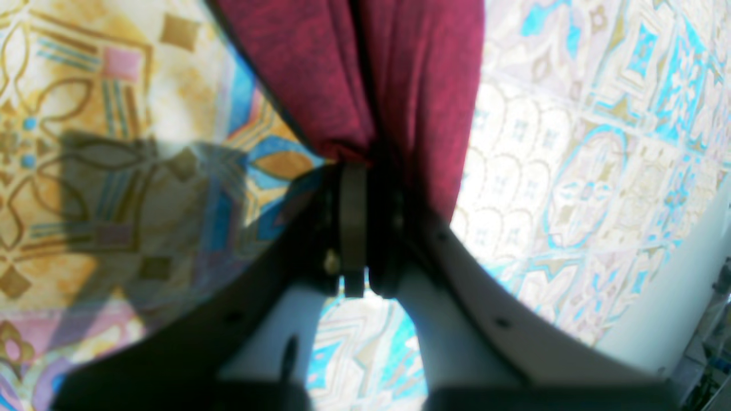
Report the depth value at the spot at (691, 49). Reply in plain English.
It's 21.6 centimeters away.
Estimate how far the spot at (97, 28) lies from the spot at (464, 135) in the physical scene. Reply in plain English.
I'd say 9.9 centimeters.
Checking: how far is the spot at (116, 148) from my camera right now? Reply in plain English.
That's 7.9 centimeters.
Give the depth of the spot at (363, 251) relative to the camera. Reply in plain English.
Roughly 9.2 centimeters.
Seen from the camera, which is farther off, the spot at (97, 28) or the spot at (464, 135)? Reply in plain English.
Looks like the spot at (464, 135).
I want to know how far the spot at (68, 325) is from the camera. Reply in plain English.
Depth: 8.7 centimeters.
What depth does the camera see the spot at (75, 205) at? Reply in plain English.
Looks like 7.9 centimeters.
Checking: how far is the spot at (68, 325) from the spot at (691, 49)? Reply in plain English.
About 36.8 centimeters, straight-line.
